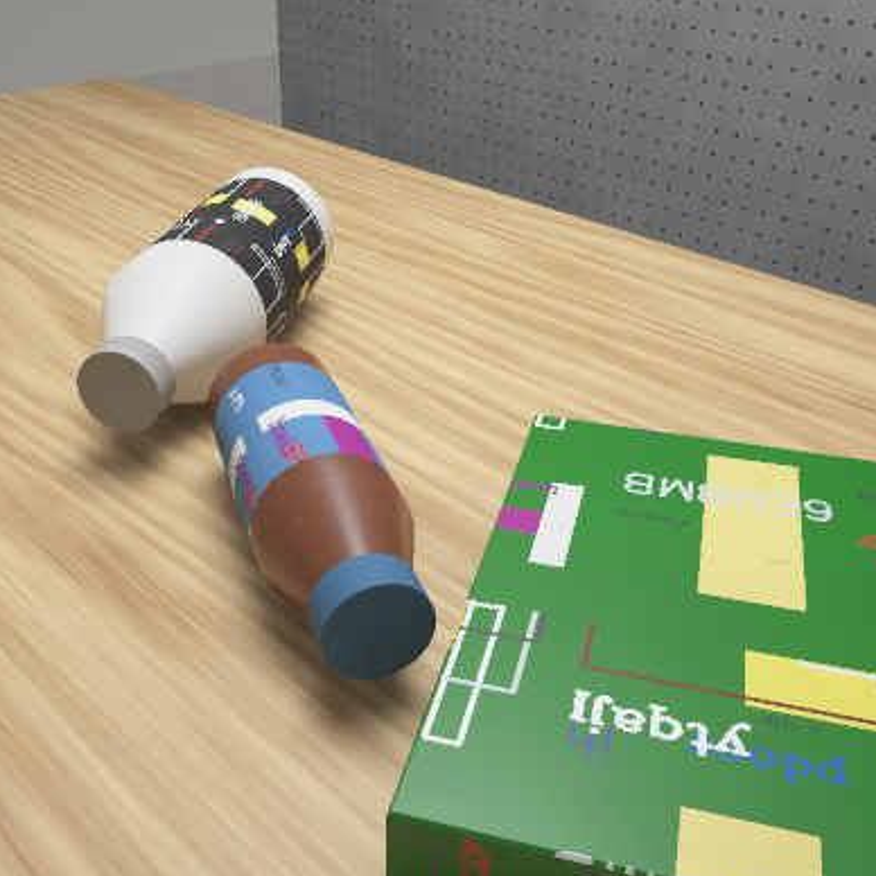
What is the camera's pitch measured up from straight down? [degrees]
Around 60°

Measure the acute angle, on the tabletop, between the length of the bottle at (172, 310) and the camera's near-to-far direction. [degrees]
Around 9°

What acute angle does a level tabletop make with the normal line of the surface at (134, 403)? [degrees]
Around 0°

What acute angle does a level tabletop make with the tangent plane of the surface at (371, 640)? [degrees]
Around 90°

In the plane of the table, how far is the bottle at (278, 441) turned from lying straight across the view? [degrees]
Around 70°

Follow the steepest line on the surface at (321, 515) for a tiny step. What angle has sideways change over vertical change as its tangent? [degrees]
Around 61°

